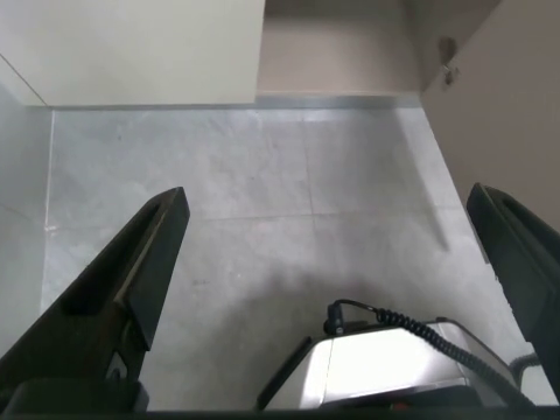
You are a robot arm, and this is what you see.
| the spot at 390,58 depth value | 83.3 centimeters |
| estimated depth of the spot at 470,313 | 83.4 centimeters |
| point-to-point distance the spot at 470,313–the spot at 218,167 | 66.3 centimeters |
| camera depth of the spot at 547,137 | 53.7 centimeters |
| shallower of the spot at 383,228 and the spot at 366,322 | the spot at 366,322 |
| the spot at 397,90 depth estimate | 80.7 centimeters |
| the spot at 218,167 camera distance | 85.0 centimeters |
